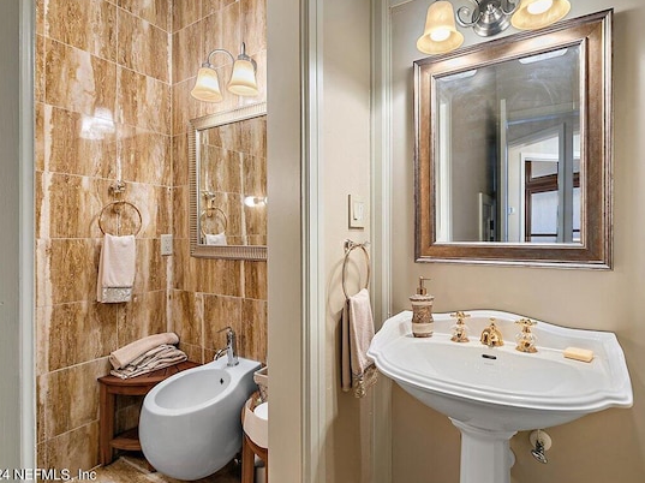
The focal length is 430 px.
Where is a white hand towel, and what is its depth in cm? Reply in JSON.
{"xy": [357, 345], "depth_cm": 125.9}
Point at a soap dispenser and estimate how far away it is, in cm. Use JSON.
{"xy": [422, 311], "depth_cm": 128.6}
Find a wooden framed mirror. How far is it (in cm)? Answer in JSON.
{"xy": [517, 149], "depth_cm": 128.9}
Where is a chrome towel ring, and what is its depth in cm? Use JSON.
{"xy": [344, 266], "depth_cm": 132.4}
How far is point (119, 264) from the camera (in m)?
1.90
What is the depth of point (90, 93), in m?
1.86
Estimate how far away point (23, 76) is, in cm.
56.0
